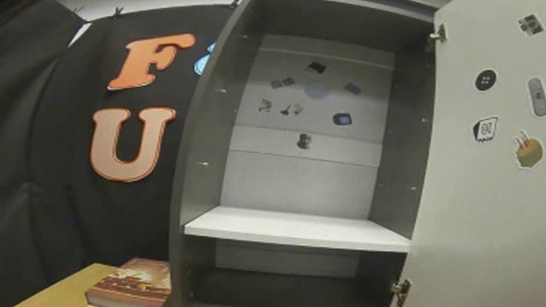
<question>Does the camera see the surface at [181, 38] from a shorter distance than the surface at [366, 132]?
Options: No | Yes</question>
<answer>No</answer>
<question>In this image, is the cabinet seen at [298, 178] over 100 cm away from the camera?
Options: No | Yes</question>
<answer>No</answer>
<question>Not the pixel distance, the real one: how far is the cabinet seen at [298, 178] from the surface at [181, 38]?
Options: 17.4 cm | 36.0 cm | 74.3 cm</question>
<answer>74.3 cm</answer>
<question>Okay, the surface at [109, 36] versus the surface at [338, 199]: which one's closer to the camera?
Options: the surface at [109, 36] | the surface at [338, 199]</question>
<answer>the surface at [338, 199]</answer>
